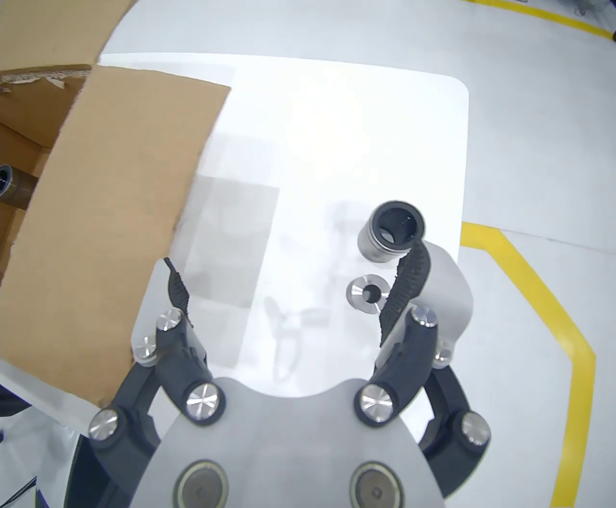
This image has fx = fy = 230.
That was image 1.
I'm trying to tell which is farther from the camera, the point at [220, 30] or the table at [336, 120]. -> The point at [220, 30].
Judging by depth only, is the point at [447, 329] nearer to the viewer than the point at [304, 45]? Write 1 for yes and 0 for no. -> 1
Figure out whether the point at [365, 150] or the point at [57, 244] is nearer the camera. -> The point at [57, 244].
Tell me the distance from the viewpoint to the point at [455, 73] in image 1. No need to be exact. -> ~105 cm.
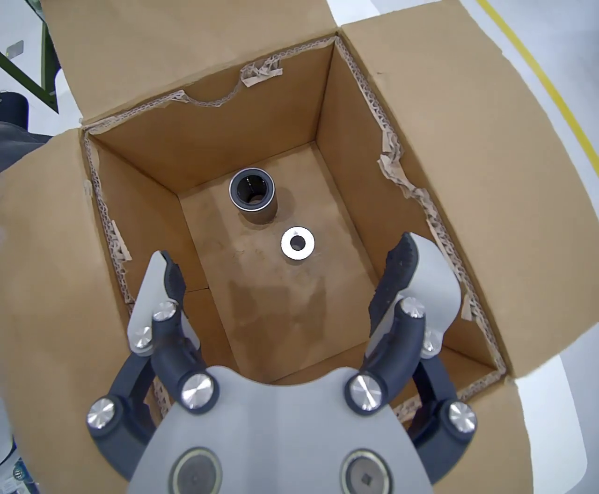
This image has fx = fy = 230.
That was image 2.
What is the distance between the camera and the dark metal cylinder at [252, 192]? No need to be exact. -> ~29 cm.
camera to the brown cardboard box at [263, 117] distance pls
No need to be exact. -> ~24 cm.
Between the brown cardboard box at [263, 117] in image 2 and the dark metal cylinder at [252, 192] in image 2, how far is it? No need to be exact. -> ~9 cm.
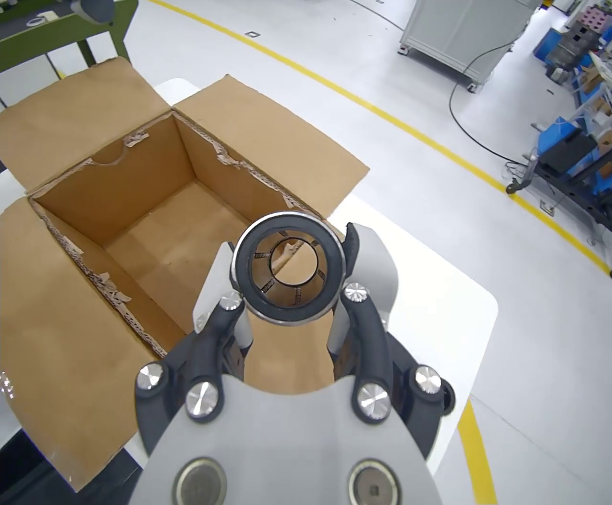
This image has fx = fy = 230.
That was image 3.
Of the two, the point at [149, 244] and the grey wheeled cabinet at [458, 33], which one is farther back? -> The grey wheeled cabinet at [458, 33].
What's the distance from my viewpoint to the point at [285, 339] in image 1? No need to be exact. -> ~27 cm.
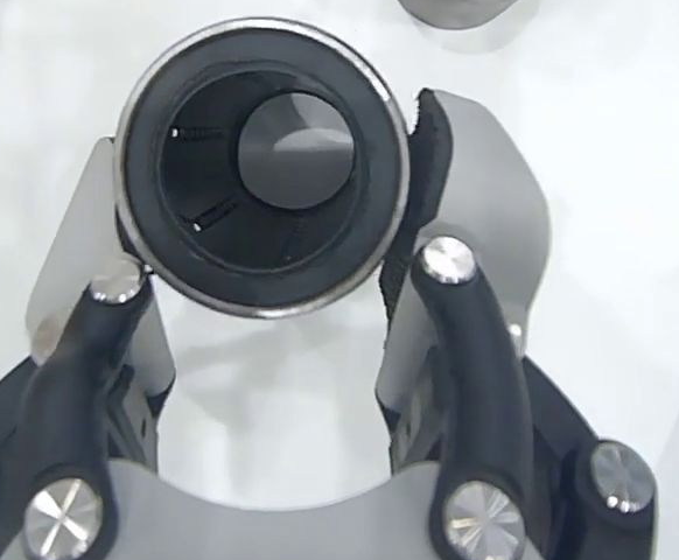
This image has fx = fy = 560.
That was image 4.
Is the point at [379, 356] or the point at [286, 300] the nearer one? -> The point at [286, 300].
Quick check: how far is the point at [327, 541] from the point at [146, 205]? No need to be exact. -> ~6 cm.
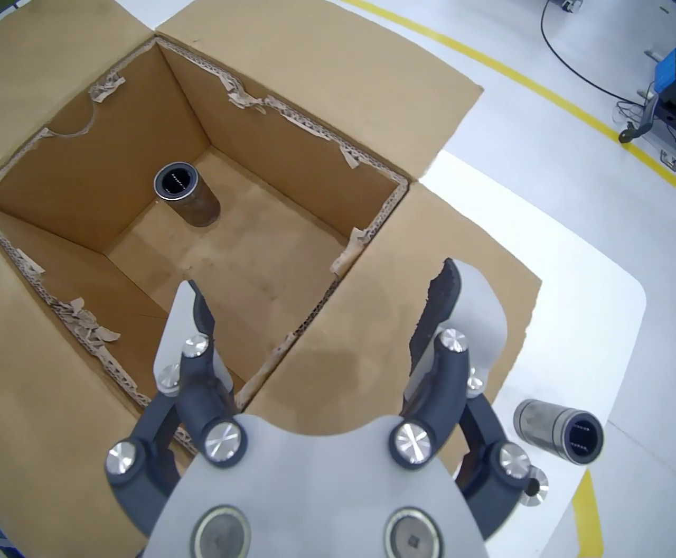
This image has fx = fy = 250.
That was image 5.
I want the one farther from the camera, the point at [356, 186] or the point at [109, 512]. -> The point at [356, 186].
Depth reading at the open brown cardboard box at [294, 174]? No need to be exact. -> ~29 cm.
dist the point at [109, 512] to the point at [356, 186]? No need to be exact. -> ~28 cm.
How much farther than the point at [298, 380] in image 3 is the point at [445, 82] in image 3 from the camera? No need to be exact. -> ~187 cm.
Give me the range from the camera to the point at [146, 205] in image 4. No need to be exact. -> ~9 cm.
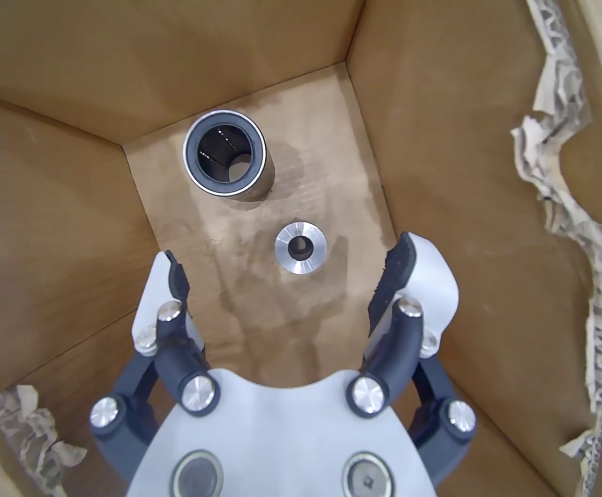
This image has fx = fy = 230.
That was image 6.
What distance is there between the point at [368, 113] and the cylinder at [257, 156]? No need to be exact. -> ~11 cm.
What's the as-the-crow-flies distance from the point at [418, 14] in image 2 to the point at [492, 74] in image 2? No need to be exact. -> ~8 cm.
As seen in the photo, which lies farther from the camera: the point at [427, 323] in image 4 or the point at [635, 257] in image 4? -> The point at [635, 257] in image 4.
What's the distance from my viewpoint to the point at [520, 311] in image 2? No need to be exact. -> ~14 cm.
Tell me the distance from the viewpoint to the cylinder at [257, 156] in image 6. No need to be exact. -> ~13 cm.
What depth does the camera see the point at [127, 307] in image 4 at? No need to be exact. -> ~9 cm.
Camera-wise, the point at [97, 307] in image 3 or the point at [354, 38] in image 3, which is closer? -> The point at [97, 307] in image 3.
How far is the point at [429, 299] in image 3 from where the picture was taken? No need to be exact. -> ~43 cm.
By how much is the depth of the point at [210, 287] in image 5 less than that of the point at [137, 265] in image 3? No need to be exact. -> 7 cm.
